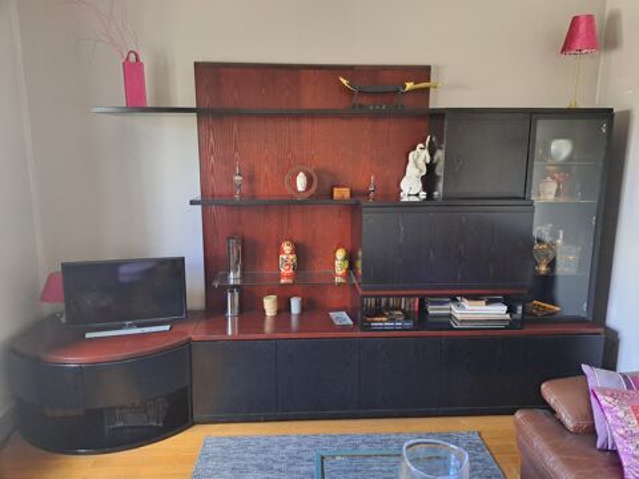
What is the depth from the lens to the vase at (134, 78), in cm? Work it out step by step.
Opposite edges: (132, 50), (136, 107)
Physical size across the view: about 36.6 cm
Apparent size = sqrt((136 - 132)^2 + (107 - 50)^2) = 57 px
Focal length: about 460 px
Distance = focal length * physical size / apparent size = 460 * 36.6 / 57 = 295.4 cm
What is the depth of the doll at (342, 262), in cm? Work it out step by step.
Opposite edges: (342, 247), (341, 277)
Physical size across the view: about 20.0 cm
Apparent size = sqrt((342 - 341)^2 + (277 - 247)^2) = 30 px
Distance = focal length * physical size / apparent size = 460 * 20.0 / 30 = 306.7 cm
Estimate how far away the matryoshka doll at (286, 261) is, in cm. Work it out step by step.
Opposite edges: (287, 240), (287, 282)
Physical size across the view: about 28.2 cm
Apparent size = 282 - 240 = 42 px
Distance = focal length * physical size / apparent size = 460 * 28.2 / 42 = 308.9 cm
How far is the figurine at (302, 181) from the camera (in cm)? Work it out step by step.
Opposite edges: (301, 171), (301, 192)
Physical size across the view: about 13.6 cm
Apparent size = 192 - 171 = 21 px
Distance = focal length * physical size / apparent size = 460 * 13.6 / 21 = 297.9 cm
